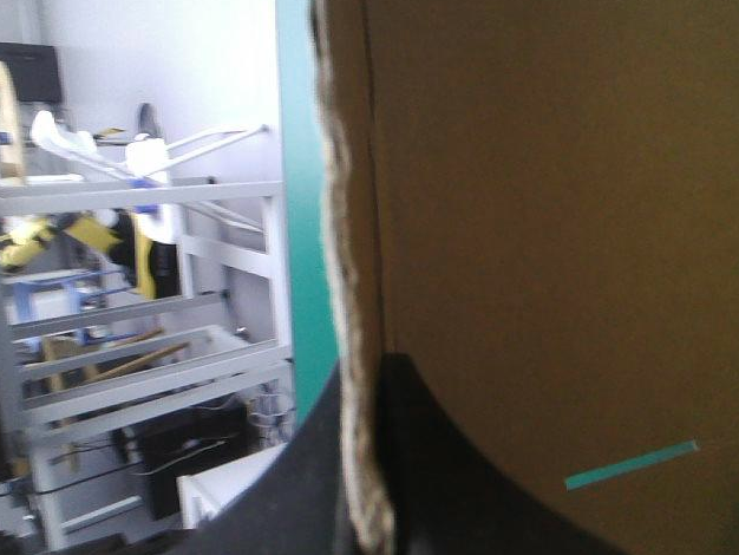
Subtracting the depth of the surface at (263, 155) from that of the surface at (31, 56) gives 2.43 meters.
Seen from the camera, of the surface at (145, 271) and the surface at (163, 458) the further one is the surface at (145, 271).
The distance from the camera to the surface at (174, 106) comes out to 3.22 meters.
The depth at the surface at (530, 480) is 0.18 meters.
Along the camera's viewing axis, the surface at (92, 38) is 4.18 meters out.
